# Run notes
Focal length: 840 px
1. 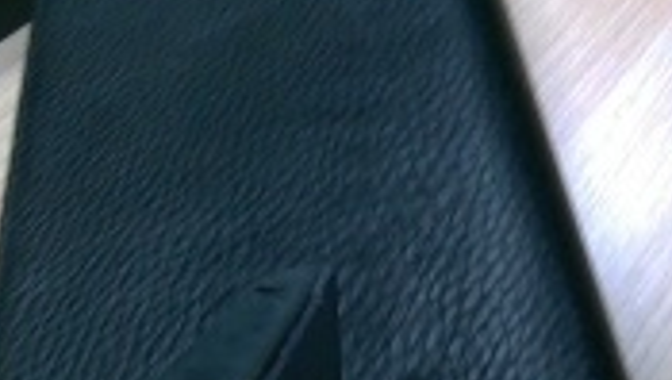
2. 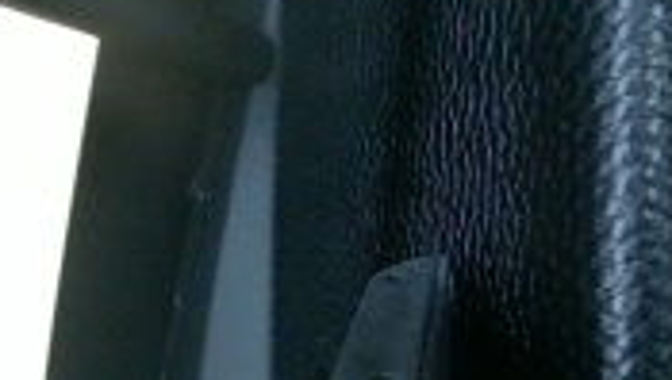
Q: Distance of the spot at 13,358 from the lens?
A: 234 millimetres
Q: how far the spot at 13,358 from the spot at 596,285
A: 188 millimetres
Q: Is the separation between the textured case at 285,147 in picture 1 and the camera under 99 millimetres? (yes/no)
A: no
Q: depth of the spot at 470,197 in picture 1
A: 128 millimetres
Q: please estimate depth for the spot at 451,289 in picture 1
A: 120 millimetres
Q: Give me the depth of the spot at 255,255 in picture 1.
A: 137 millimetres
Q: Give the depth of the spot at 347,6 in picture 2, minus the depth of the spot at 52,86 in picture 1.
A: -24 millimetres
